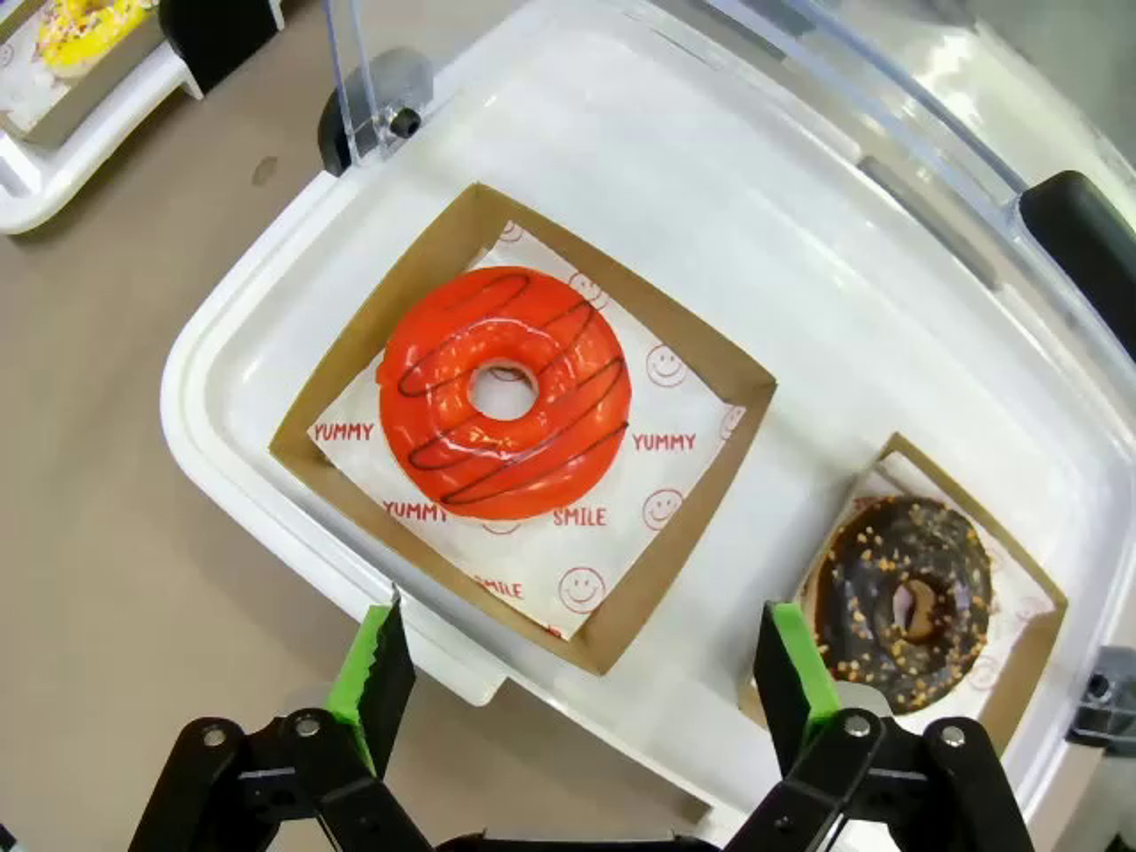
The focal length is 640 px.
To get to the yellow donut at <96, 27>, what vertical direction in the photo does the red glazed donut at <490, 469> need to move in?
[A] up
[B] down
A
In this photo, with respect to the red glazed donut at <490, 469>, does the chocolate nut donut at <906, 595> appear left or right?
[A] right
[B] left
A
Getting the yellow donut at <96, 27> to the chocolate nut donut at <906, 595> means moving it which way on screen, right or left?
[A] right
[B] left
A
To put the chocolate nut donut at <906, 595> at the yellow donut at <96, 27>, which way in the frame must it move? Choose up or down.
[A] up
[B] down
A
